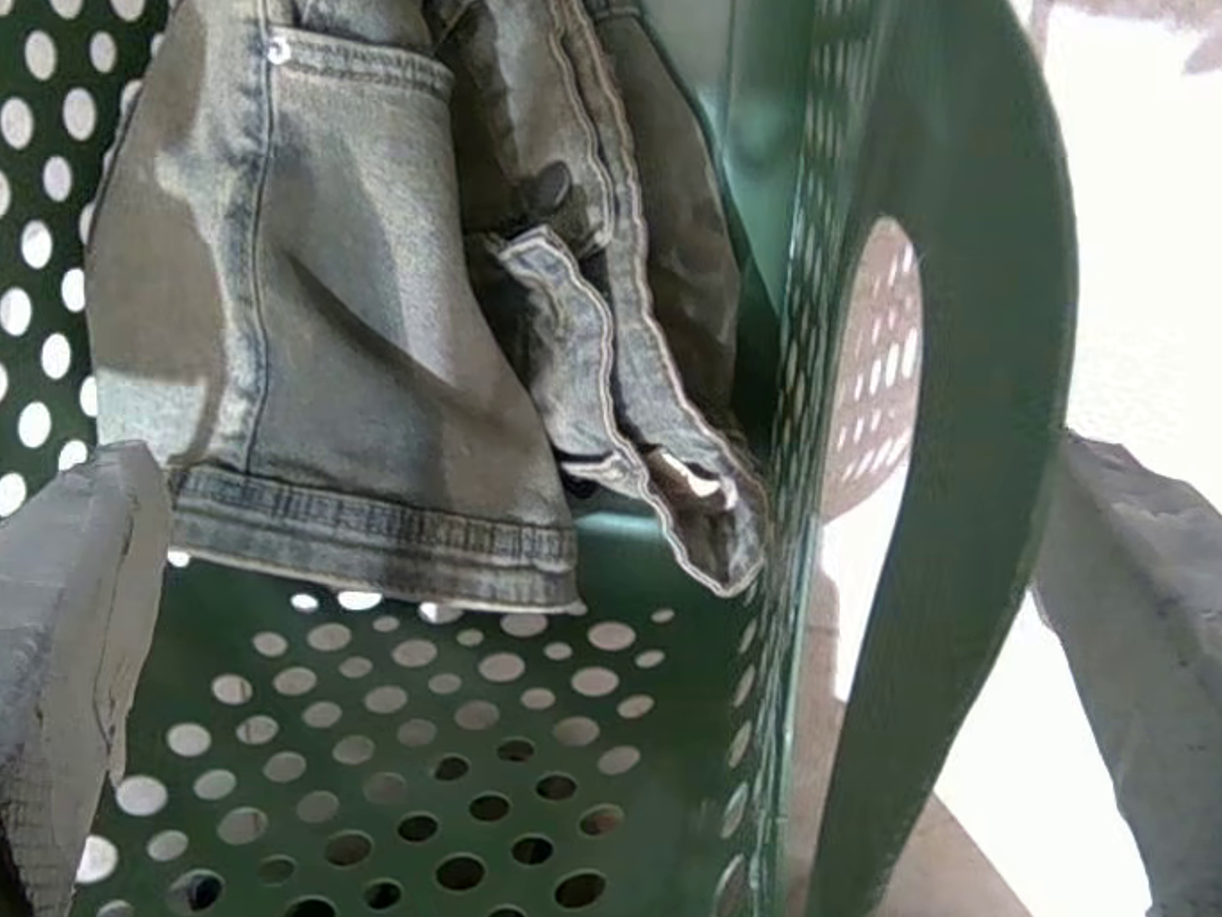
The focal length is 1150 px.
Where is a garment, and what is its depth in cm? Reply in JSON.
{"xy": [374, 151], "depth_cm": 34.6}
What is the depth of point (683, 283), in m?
0.418
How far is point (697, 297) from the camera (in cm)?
41.9
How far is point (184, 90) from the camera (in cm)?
35.3
